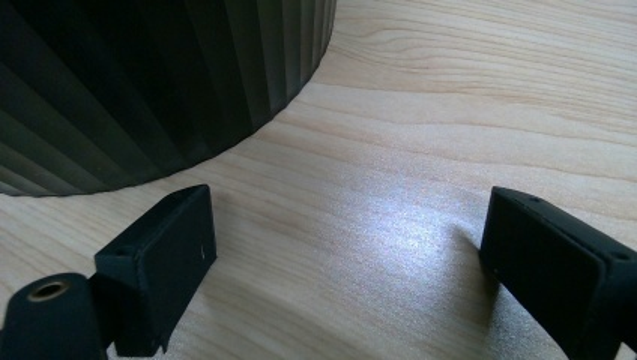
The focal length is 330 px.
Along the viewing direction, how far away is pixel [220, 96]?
3.7 in.
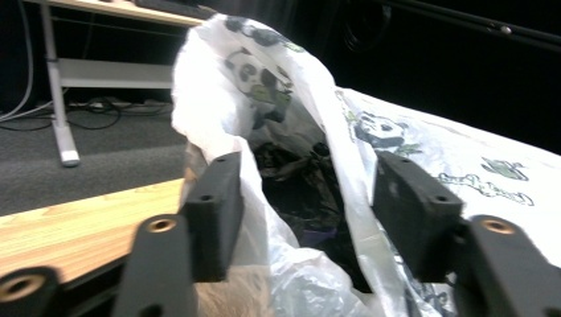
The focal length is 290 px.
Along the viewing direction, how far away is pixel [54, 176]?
49.9 in.
